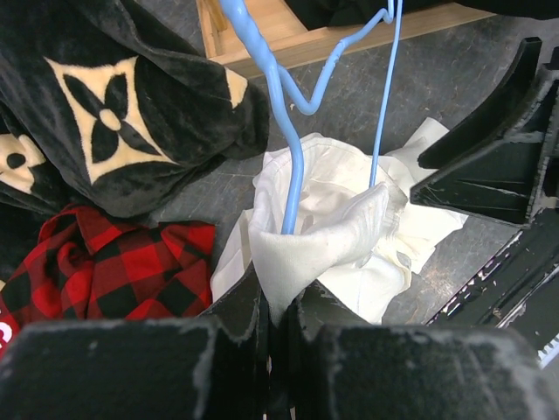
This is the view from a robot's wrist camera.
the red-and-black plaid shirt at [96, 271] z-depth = 398 mm
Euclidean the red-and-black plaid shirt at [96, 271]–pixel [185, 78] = 247 mm
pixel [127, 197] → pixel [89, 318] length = 148 mm
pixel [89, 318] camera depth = 392 mm
